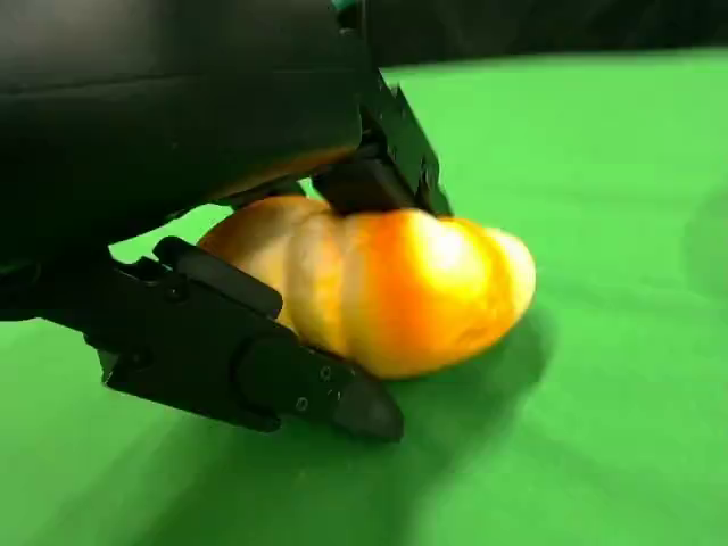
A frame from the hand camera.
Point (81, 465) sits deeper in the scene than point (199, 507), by 0.020m.
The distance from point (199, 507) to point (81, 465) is 0.048m.
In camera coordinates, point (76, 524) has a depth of 0.116m.
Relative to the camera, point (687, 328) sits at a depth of 0.118m.
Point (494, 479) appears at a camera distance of 0.100m.
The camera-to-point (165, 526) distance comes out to 0.110m.
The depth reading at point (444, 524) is 0.095m.
